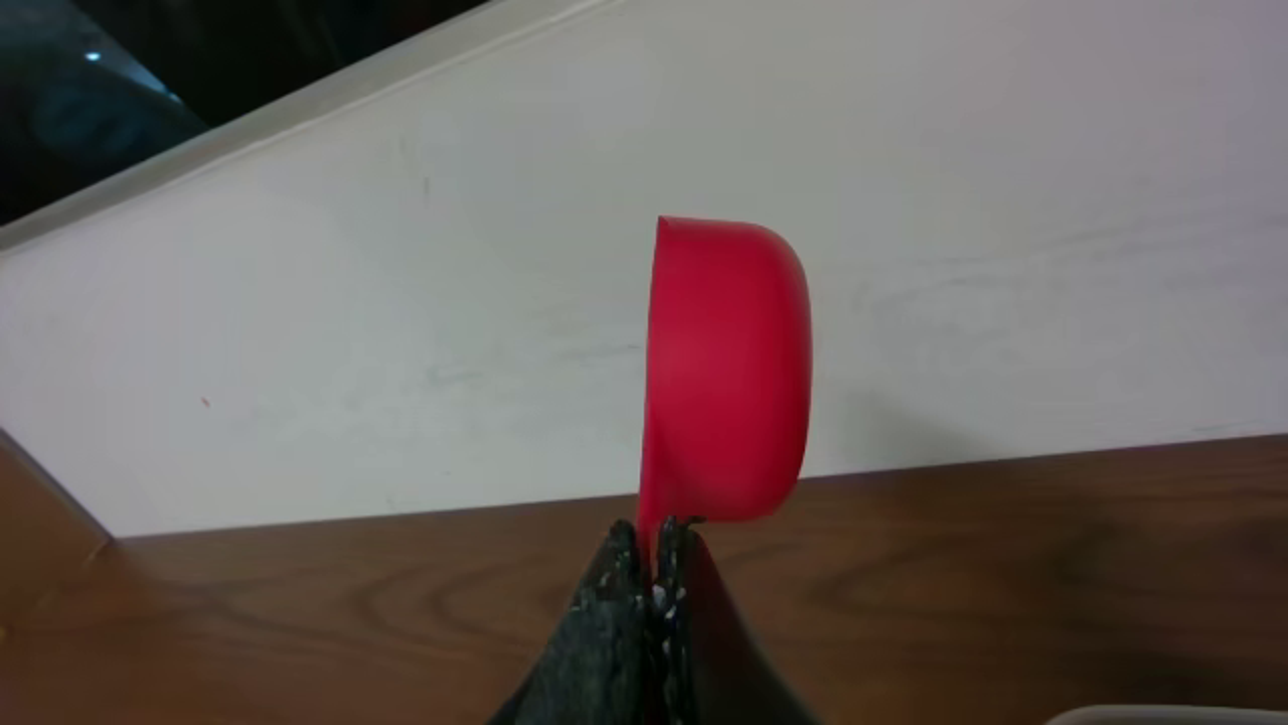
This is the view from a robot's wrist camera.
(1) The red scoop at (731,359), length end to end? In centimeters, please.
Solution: I'd guess 4.7 cm.
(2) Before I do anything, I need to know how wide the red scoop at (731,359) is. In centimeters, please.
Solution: roughly 2.5 cm
